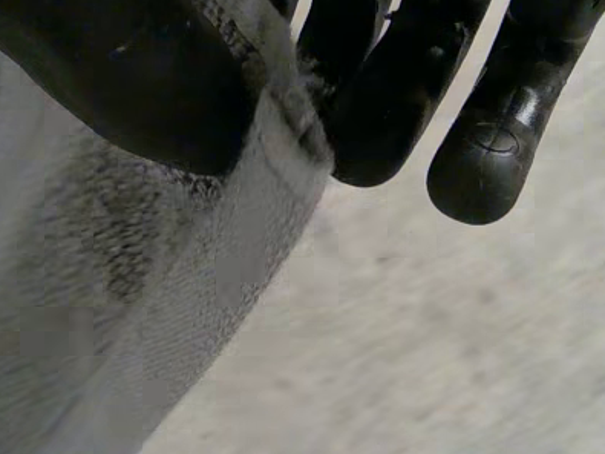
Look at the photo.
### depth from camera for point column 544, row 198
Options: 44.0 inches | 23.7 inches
23.7 inches

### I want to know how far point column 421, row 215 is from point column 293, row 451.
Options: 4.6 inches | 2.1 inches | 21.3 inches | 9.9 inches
9.9 inches

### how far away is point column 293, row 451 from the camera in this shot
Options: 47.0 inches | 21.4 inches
21.4 inches

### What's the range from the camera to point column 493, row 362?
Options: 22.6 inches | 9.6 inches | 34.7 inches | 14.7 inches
22.6 inches

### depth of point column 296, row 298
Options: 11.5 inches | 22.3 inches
22.3 inches

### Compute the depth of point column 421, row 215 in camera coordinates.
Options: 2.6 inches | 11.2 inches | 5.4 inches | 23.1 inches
23.1 inches

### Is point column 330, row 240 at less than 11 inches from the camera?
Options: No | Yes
No

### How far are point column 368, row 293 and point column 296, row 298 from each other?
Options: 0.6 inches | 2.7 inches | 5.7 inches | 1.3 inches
2.7 inches

